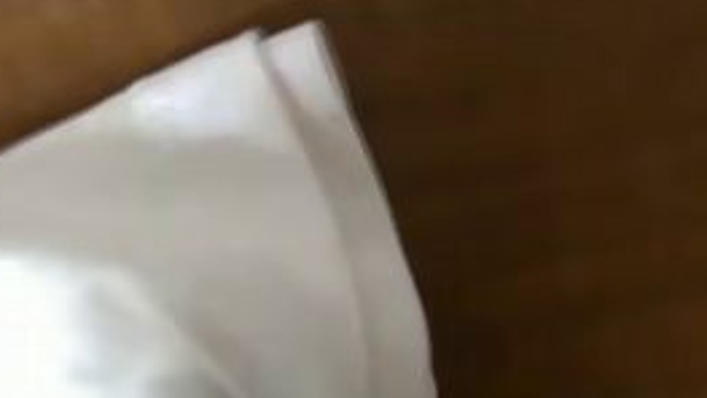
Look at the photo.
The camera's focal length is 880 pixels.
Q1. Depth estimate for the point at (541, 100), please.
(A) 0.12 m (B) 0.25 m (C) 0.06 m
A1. (A)

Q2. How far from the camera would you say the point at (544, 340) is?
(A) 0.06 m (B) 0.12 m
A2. (B)

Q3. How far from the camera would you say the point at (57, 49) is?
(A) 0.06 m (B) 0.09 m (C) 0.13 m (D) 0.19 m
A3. (C)

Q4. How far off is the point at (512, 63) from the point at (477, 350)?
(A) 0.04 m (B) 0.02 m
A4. (A)

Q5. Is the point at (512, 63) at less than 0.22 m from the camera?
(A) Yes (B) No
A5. (A)

